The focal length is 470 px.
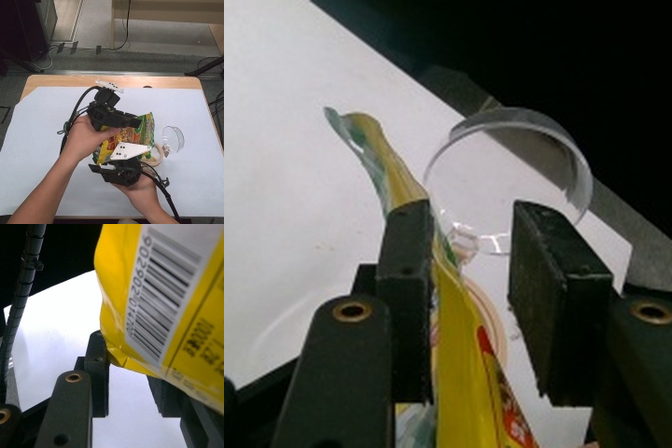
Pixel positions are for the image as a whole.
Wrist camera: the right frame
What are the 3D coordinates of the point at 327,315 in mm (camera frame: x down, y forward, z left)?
(14, 70, 19)

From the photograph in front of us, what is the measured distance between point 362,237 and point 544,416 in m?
0.189

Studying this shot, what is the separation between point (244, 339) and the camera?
273 millimetres

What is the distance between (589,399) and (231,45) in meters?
0.406

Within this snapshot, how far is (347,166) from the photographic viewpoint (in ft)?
1.227

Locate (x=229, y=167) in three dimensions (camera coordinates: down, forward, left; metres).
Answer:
(-0.040, 0.325, 0.157)

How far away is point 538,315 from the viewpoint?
0.088m

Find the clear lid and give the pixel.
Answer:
(508, 179)

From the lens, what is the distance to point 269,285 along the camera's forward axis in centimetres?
29.6

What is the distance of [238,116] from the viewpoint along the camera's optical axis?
350 mm

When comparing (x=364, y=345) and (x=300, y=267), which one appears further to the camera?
(x=300, y=267)

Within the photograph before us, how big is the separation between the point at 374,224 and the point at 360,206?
0.71 inches

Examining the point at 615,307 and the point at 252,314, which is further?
the point at 252,314

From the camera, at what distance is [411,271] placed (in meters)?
0.080

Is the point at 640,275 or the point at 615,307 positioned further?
the point at 640,275

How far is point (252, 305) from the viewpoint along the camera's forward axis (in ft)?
0.935

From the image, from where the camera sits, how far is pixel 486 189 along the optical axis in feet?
0.751

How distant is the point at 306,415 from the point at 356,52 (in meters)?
0.445
